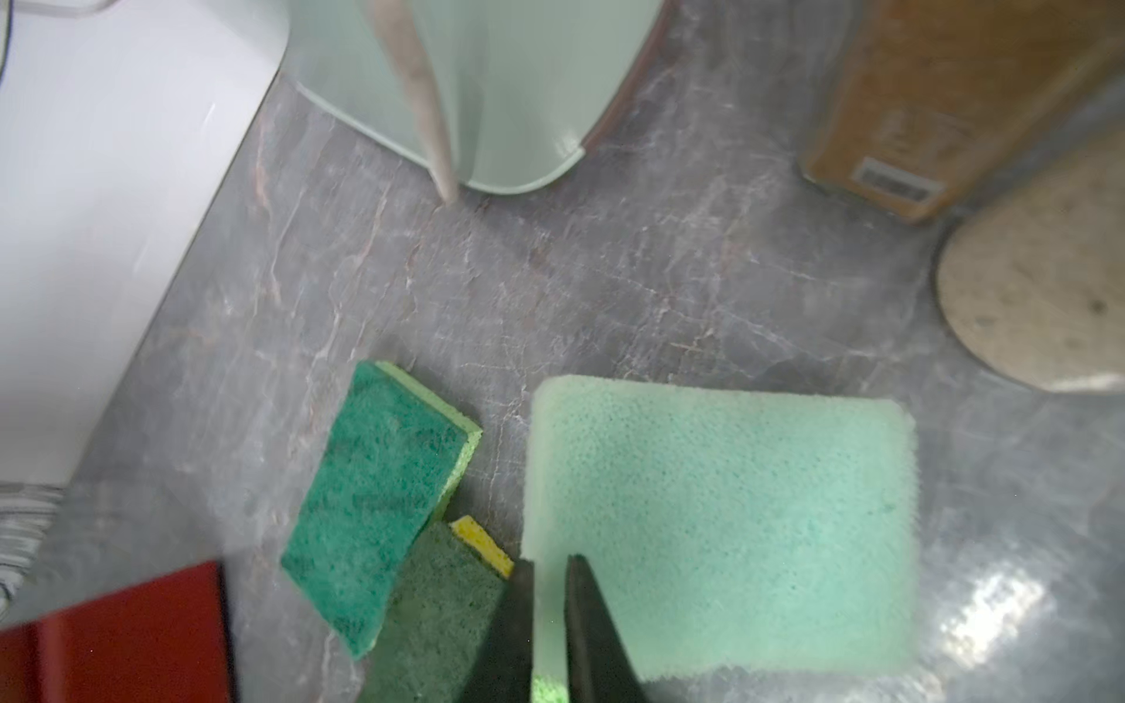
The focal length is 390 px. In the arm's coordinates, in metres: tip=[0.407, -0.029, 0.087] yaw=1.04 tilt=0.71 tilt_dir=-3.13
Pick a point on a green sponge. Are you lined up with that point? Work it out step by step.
Green sponge: at (400, 440)
Going straight down, the gripper lands at: (564, 563)
Error right in the image: about -0.105 m
Error up in the image: about 0.022 m
Image right, in the arm's axes = (cos(yaw), sin(yaw)) = (cos(1.04), sin(1.04)) = (0.506, 0.862)
Image up, in the arm's axes = (-sin(yaw), cos(yaw)) = (-0.862, 0.506)
Move = error right * image right + error up * image up = -0.105 * (0.506, 0.862) + 0.022 * (-0.862, 0.506) = (-0.072, -0.079) m
New position = tip + move = (0.407, -0.029) + (-0.072, -0.079) = (0.335, -0.108) m
Length of the move = sqrt((-0.072)^2 + (-0.079)^2) = 0.107 m
Lined up (within 0.02 m)? 0.107 >= 0.02, so no
